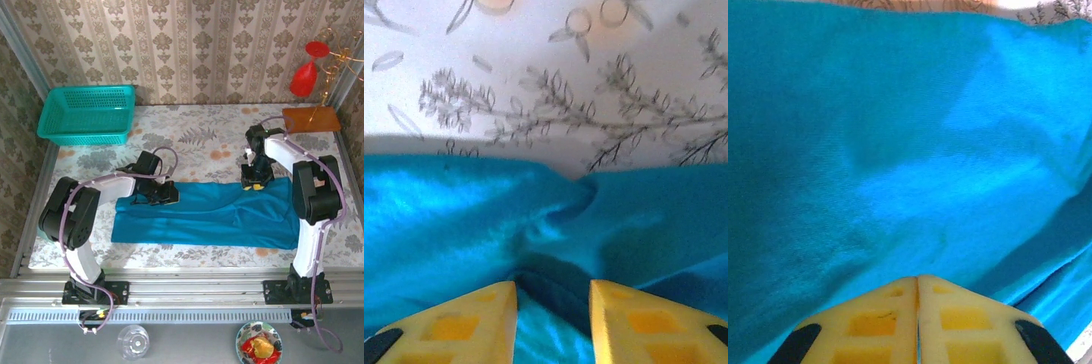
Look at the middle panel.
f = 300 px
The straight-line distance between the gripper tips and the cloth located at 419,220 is 52 millimeters.
